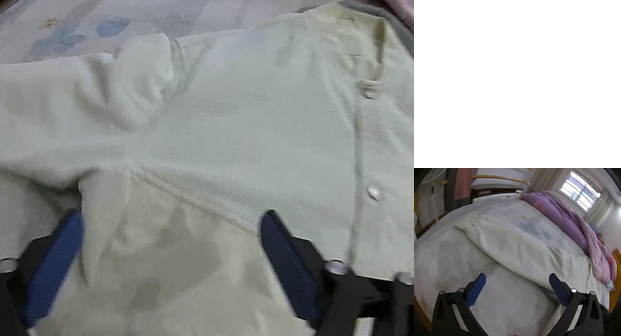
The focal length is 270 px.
Q: What's the distance from my viewpoint to pixel 182,327?
A: 17.9 centimeters
Q: Depth check: which is nearer the camera, pixel 190,284 or the large cream-white button-up garment @ 248,129?
A: pixel 190,284
Q: Give me the depth of pixel 139,17.
A: 37.9 centimeters
Q: Estimate the camera's range to pixel 231,31.
A: 35.1 centimeters
